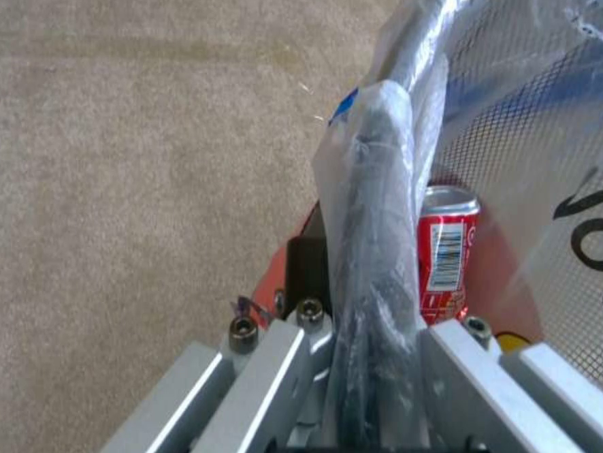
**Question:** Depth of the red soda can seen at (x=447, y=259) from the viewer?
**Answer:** 188 mm

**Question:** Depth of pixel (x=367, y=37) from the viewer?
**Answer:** 788 mm

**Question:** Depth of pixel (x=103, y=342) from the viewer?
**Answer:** 375 mm

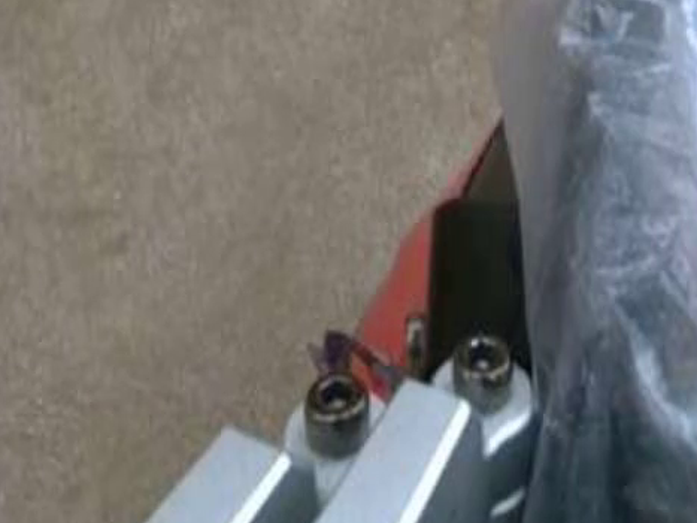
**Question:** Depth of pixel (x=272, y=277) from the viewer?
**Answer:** 503 mm

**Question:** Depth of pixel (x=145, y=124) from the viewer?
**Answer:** 540 mm

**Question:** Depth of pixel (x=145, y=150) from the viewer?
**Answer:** 532 mm

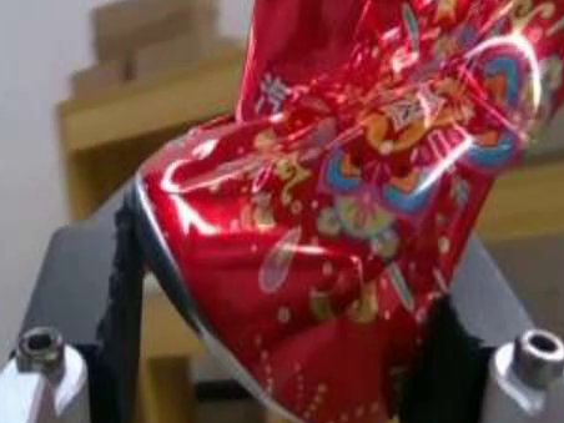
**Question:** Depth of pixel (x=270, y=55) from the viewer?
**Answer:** 110 mm

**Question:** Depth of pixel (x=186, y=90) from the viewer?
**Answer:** 1423 mm

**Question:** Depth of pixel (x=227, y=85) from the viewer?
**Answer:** 1373 mm

